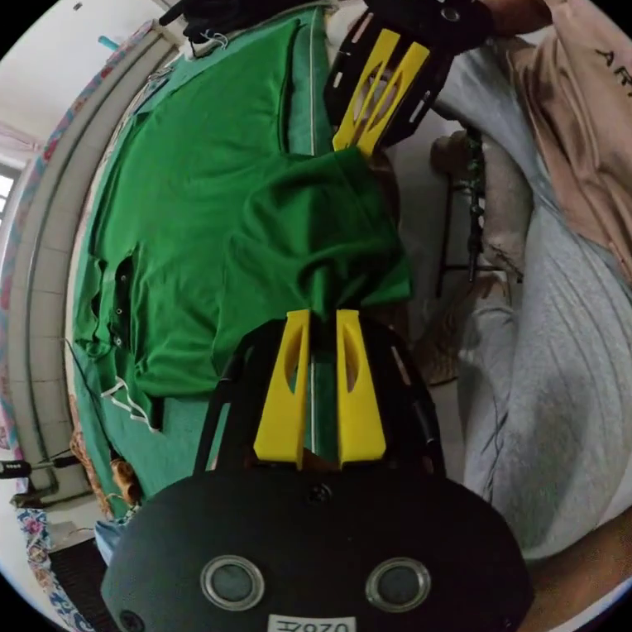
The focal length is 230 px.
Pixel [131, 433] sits 35.3 cm from the camera.
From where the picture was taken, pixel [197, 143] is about 33.0 cm away.
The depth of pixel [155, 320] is 30.6 cm.
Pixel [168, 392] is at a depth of 27.3 cm.
